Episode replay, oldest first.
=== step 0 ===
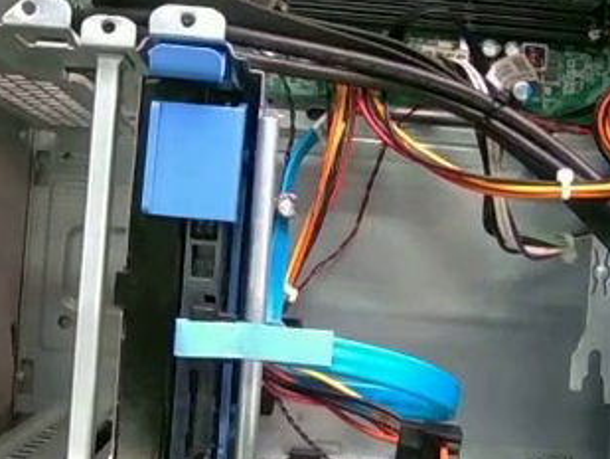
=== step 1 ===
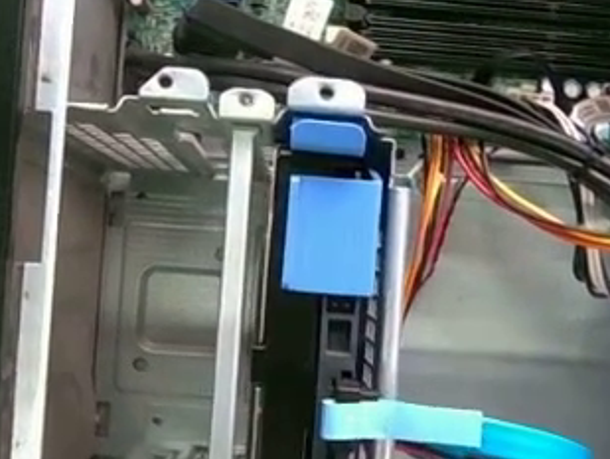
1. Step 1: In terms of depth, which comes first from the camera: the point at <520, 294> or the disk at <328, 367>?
The disk at <328, 367>.
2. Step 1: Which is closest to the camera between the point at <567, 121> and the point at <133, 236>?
The point at <567, 121>.
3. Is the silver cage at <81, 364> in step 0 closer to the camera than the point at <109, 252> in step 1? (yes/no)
Yes.
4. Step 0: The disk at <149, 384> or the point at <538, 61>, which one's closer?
The disk at <149, 384>.
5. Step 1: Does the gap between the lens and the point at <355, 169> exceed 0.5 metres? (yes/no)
No.
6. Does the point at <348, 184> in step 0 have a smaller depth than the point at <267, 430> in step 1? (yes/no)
No.
